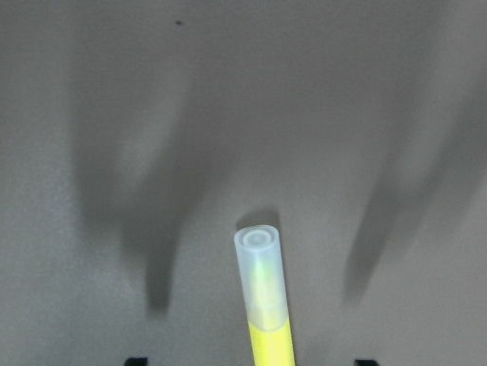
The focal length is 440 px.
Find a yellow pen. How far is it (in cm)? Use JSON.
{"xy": [257, 242], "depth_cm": 15.0}
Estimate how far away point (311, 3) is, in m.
0.130
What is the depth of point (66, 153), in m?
0.143
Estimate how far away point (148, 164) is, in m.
0.146
